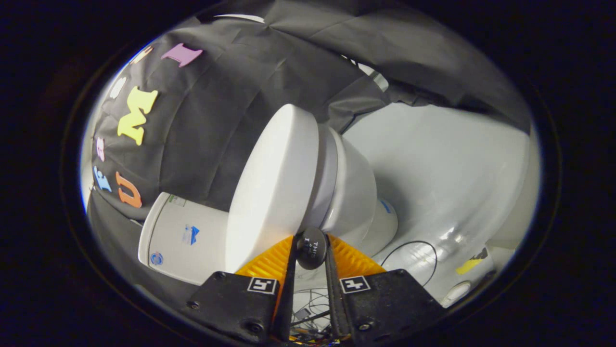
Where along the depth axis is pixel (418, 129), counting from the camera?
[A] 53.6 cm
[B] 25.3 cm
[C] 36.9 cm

[A] 53.6 cm

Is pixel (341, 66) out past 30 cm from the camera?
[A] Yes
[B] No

[A] Yes

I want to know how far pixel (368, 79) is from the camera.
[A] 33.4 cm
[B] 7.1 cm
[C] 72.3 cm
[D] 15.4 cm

[C] 72.3 cm

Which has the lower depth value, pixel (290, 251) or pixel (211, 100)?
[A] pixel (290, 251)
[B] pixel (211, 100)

[A] pixel (290, 251)

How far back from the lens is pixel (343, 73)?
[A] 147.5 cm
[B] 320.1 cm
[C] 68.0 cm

[C] 68.0 cm

